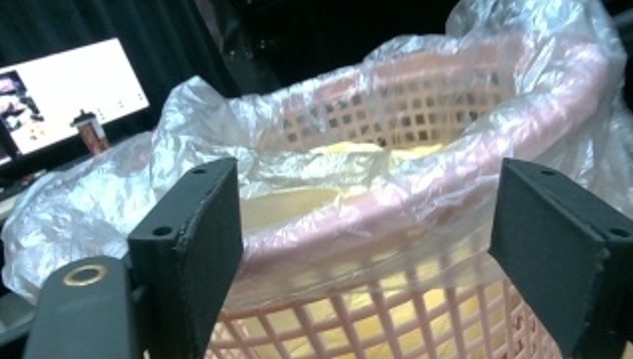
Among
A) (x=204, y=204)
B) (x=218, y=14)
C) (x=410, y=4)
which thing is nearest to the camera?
(x=204, y=204)

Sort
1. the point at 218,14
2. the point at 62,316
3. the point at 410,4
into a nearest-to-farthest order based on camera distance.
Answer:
the point at 62,316 < the point at 410,4 < the point at 218,14

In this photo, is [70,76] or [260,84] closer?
[260,84]

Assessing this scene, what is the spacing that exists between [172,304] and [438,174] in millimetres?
67

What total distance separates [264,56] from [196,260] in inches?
61.36

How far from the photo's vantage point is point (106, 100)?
1.989m

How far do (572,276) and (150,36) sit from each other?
8.452 feet

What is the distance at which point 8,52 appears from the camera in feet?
6.121

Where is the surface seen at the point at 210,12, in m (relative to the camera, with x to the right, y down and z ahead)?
(-0.357, -0.566, 1.488)

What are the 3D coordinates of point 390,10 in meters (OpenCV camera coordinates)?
(0.220, -0.501, 1.280)

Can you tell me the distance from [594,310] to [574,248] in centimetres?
1.0

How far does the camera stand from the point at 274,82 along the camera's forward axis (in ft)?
5.273

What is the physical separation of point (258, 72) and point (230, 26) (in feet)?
0.577

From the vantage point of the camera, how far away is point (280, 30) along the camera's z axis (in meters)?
1.537

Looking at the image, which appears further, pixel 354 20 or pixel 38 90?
pixel 38 90

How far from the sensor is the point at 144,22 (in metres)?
2.331

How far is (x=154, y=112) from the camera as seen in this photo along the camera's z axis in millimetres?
2330

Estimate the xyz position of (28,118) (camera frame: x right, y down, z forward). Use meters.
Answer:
(-1.135, -0.241, 1.752)

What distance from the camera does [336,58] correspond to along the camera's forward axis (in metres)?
1.480

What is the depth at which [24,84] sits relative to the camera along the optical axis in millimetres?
1756

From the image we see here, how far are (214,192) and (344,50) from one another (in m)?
1.426

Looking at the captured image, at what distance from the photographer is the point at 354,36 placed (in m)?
1.395

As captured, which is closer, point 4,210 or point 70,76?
point 4,210
